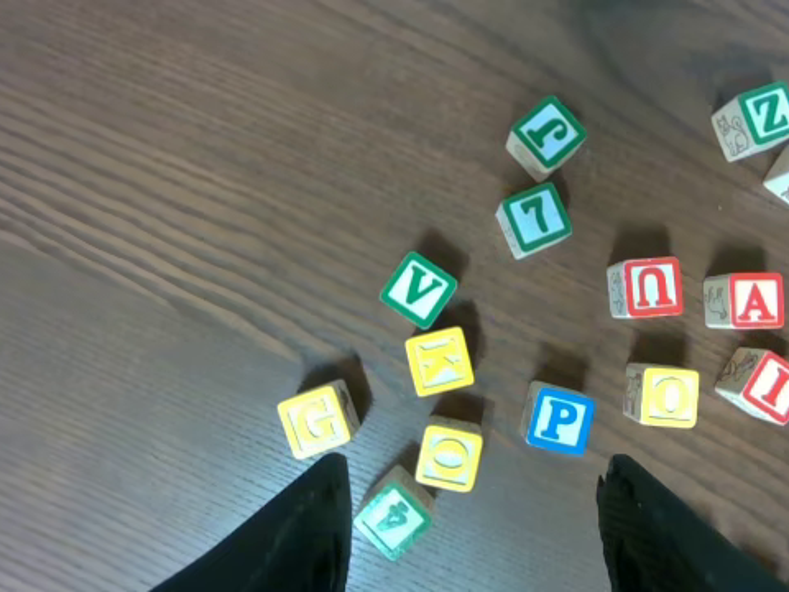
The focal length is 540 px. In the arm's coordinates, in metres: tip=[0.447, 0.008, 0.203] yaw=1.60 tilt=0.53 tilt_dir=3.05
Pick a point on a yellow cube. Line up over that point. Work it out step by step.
Yellow cube: at (438, 351)
Going straight down, the gripper lands at: (445, 387)
Offset right in the image ~ -0.003 m
Offset up in the image ~ 0.018 m
Image right, in the arm's axes = (cos(yaw), sin(yaw)) = (cos(1.60), sin(1.60)) = (-0.029, 1.000)
Image up, in the arm's axes = (-sin(yaw), cos(yaw)) = (-1.000, -0.029)
Move = offset right * image right + offset up * image up = -0.003 * (-0.029, 1.000) + 0.018 * (-1.000, -0.029) = (-0.018, -0.004) m
New position = tip + move = (0.447, 0.008) + (-0.018, -0.004) = (0.429, 0.004) m
Length of the move = sqrt((-0.018)**2 + (-0.004)**2) = 0.018 m
Lined up before moving (within 0.02 m)? 0.018 < 0.02, so yes
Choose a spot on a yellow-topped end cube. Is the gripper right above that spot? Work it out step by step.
Yellow-topped end cube: at (452, 443)
Going straight down, the gripper lands at: (445, 387)
Offset right in the image ~ 0.004 m
Offset up in the image ~ -0.028 m
Image right, in the arm's axes = (cos(yaw), sin(yaw)) = (cos(1.60), sin(1.60)) = (-0.029, 1.000)
Image up, in the arm's axes = (-sin(yaw), cos(yaw)) = (-1.000, -0.029)
Move = offset right * image right + offset up * image up = 0.004 * (-0.029, 1.000) + (-0.028) * (-1.000, -0.029) = (0.028, 0.005) m
New position = tip + move = (0.447, 0.008) + (0.028, 0.005) = (0.475, 0.013) m
Length of the move = sqrt(0.028**2 + 0.005**2) = 0.028 m
Lined up (within 0.02 m)? 0.028 >= 0.02, so no
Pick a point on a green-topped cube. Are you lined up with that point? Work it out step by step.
Green-topped cube: at (546, 137)
Going straight down, the gripper lands at: (445, 387)
Offset right in the image ~ 0.052 m
Offset up in the image ~ 0.130 m
Image right, in the arm's axes = (cos(yaw), sin(yaw)) = (cos(1.60), sin(1.60)) = (-0.029, 1.000)
Image up, in the arm's axes = (-sin(yaw), cos(yaw)) = (-1.000, -0.029)
Move = offset right * image right + offset up * image up = 0.052 * (-0.029, 1.000) + 0.130 * (-1.000, -0.029) = (-0.132, 0.048) m
New position = tip + move = (0.447, 0.008) + (-0.132, 0.048) = (0.315, 0.056) m
Length of the move = sqrt((-0.132)**2 + 0.048**2) = 0.140 m
Lined up (within 0.02 m)? 0.140 >= 0.02, so no
